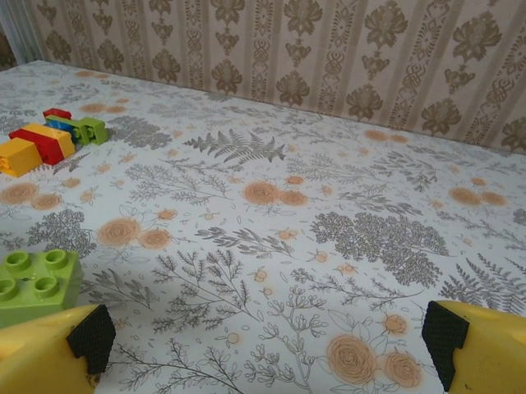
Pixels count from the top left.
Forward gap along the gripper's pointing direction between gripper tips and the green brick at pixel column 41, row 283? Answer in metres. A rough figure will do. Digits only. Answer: 0.04
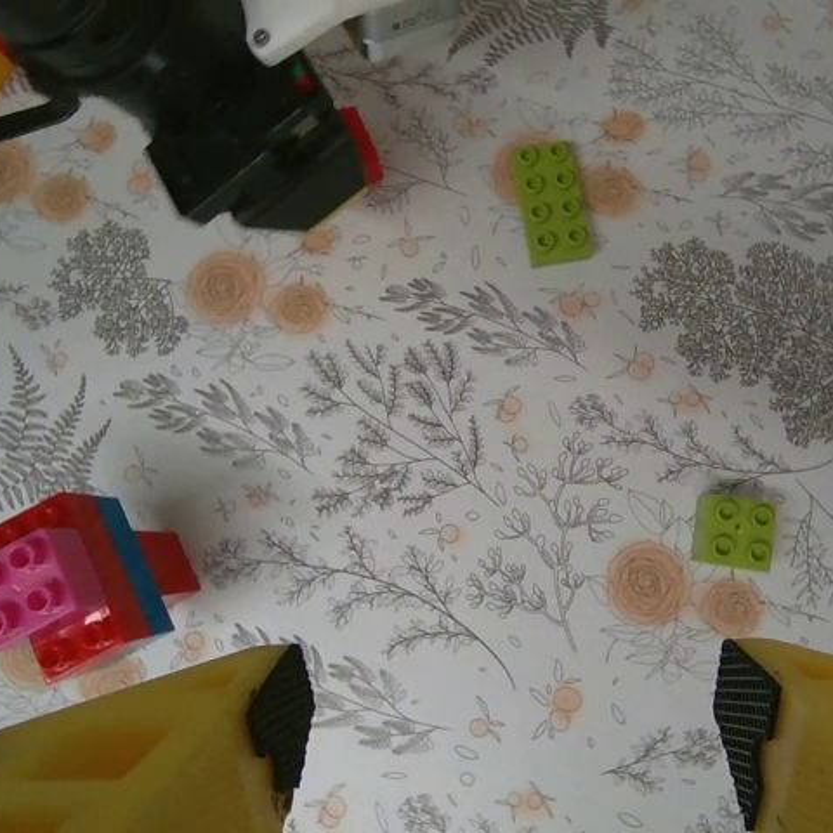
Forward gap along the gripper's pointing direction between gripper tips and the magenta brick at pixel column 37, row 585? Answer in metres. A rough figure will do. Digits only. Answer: 0.12
